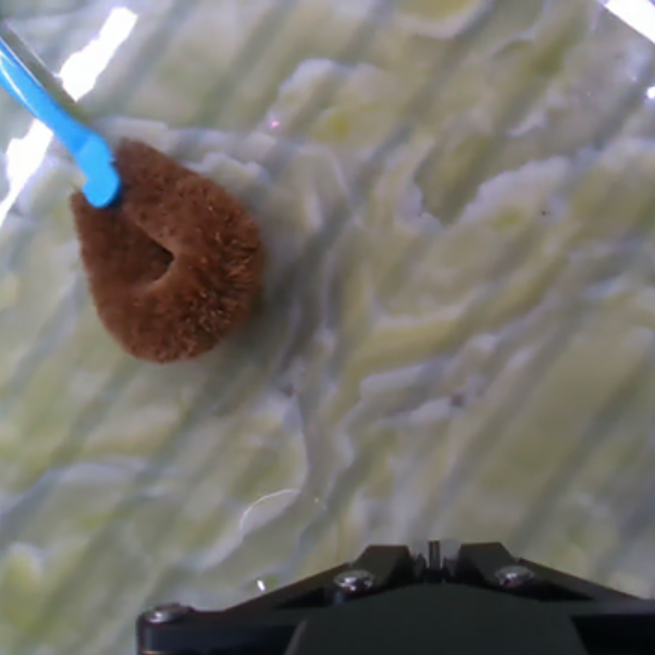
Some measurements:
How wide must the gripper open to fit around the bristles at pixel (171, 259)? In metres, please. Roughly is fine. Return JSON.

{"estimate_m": 0.08}

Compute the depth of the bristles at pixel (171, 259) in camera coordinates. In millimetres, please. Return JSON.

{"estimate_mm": 364}

